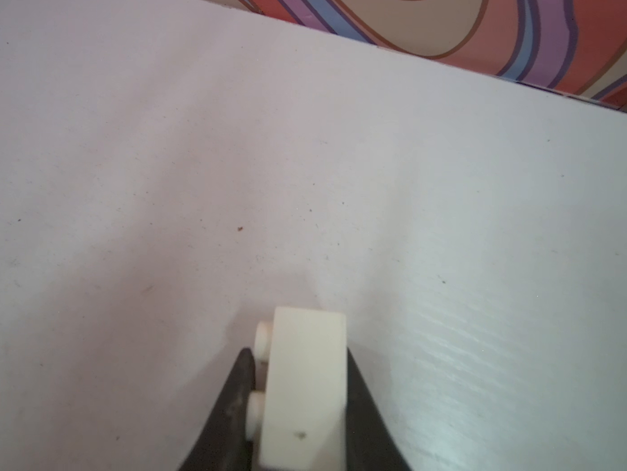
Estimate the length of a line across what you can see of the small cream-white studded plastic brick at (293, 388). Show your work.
True size ≈ 2.0 cm
Edge pixels: (265, 388), (346, 388)
Size in pixels = 346 − 265 = 81 px
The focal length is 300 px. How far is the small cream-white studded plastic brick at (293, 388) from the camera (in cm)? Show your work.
Depth = focal length × true size / size in pixels = 300 × 2.0 / 81 = 7.4 cm
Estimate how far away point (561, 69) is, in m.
0.221
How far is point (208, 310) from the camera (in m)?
0.109
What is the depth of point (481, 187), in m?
0.134
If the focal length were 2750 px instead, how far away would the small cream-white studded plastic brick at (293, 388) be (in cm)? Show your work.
Depth = focal length × true size / size in pixels = 2750 × 2.0 / 81 = 67.9 cm
